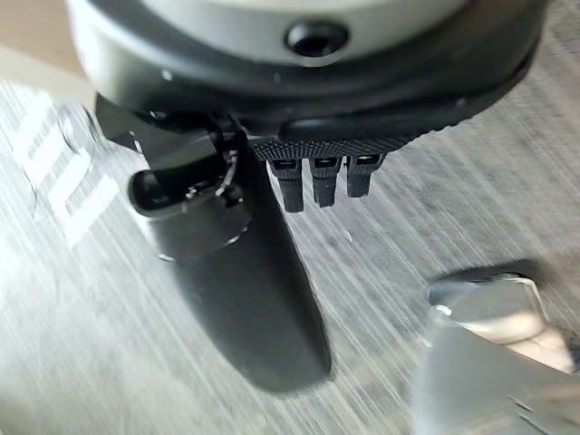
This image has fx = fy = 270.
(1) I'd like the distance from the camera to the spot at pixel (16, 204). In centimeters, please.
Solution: about 95.2 centimeters
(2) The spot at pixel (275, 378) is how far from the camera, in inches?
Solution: about 3.9 inches
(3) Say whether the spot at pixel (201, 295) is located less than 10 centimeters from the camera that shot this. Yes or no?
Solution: yes
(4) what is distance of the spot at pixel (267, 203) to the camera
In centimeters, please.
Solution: about 7.6 centimeters
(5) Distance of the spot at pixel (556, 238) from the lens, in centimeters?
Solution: about 48.5 centimeters
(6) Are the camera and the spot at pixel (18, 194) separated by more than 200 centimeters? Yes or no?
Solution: no
